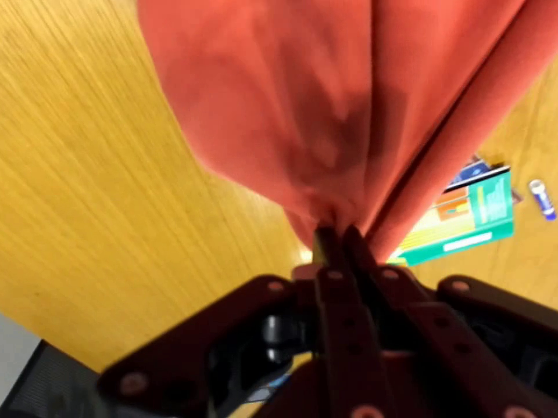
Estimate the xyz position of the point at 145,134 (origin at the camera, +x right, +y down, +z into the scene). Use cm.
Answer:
(-19.2, -10.7, 60.3)

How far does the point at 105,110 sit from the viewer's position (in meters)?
0.563

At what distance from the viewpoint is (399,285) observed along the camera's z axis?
0.408 ft

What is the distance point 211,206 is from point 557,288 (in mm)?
867

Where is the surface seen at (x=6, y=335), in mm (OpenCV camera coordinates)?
(-669, 312, 1015)

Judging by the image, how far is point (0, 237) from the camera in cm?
74.5

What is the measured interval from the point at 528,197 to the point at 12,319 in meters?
1.115

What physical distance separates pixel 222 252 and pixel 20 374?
0.670 m

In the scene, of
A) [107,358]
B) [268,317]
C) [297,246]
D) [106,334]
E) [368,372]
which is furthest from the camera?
[107,358]

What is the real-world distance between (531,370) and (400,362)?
0.037m

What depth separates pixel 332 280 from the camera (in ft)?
0.411

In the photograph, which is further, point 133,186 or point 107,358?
point 107,358

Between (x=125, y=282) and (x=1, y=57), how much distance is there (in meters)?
0.522

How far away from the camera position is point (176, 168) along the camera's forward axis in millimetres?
657

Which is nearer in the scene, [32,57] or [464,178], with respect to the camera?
[32,57]

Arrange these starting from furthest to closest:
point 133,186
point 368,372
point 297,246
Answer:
point 297,246, point 133,186, point 368,372

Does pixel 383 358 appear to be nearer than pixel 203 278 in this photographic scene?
Yes

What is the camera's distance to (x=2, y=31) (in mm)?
473

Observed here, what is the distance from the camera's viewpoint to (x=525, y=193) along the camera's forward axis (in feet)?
2.521

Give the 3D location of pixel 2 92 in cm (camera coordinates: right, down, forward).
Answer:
(-35.4, -14.9, 53.0)

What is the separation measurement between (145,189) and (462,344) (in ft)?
2.136

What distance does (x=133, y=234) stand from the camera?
77.3cm

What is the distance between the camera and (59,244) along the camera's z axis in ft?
2.541
